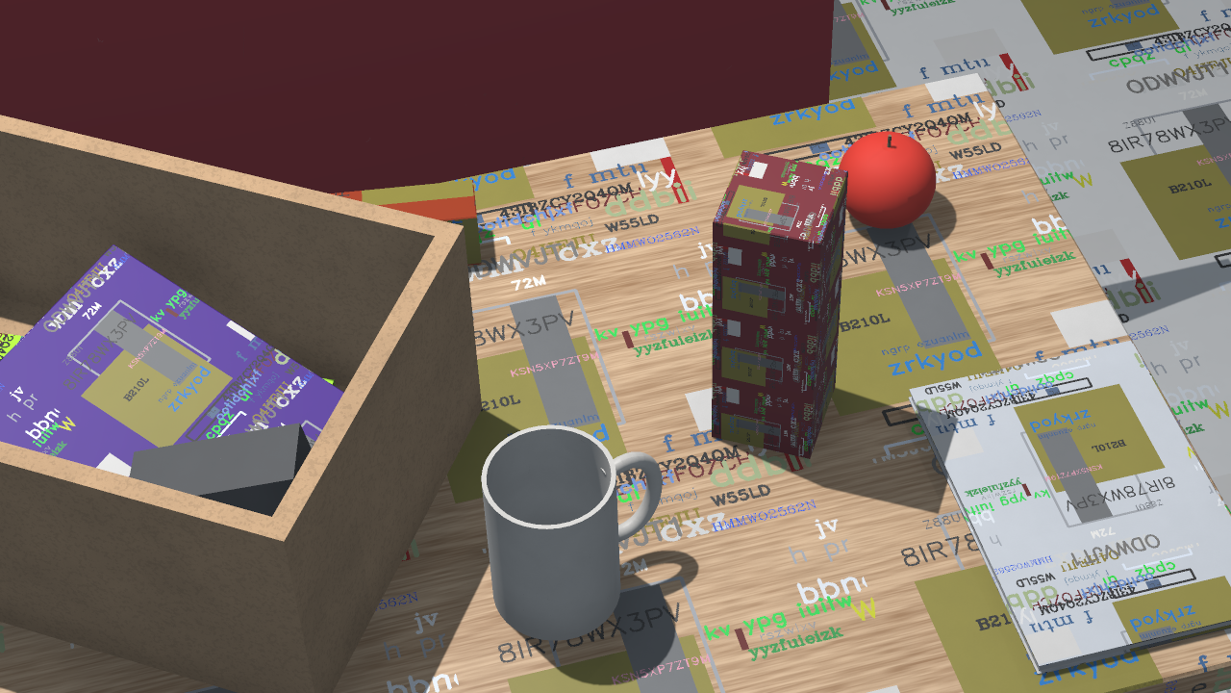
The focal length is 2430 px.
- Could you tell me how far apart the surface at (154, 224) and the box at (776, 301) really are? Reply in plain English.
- A string stretched from the surface at (154, 224) to the box at (776, 301) would measure 1.4 feet.
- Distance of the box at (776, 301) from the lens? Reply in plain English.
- The box at (776, 301) lies at roughly 4.9 feet from the camera.
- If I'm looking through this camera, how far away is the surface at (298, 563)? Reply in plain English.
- Relative to the camera, the surface at (298, 563) sits at a depth of 4.5 feet.
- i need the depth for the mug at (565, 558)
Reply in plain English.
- Looking through the camera, the mug at (565, 558) is about 4.7 feet away.
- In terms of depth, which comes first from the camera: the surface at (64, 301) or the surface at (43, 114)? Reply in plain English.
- Looking at the surface at (64, 301) and the surface at (43, 114), what sits nearer the lens is the surface at (64, 301).
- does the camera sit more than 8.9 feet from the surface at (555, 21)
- no
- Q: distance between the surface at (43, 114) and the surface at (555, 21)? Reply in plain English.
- The straight-line distance between the surface at (43, 114) and the surface at (555, 21) is 1.5 feet.
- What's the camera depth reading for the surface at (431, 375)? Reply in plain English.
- From the viewpoint of this photo, the surface at (431, 375) is 5.0 feet away.
